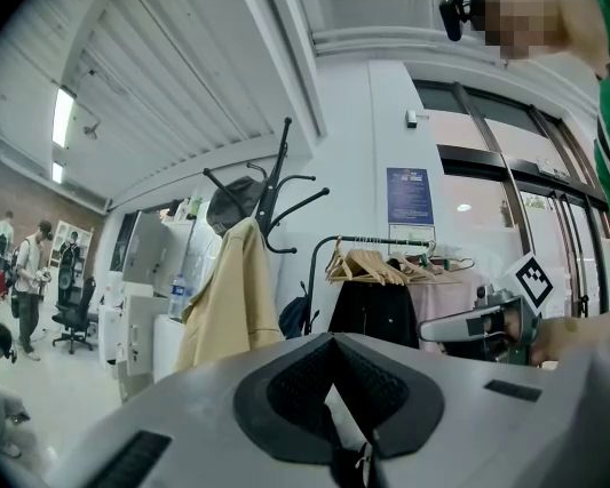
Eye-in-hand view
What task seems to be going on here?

Possibly handling clothes with hand-held grippers

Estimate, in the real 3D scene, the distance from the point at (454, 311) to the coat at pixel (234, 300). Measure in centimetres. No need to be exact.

89

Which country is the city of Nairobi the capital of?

Nairobi is the capital of Kenya.

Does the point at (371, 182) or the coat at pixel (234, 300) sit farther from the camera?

point at (371, 182)

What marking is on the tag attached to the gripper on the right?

It has a black and white square pattern, like a fiducial marker.

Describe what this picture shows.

A wide-angle gripper camera view of a bright white room with a coat stand, a clothes rack with wooden hangers, another hand-held gripper on the right, and people in the background on the left.

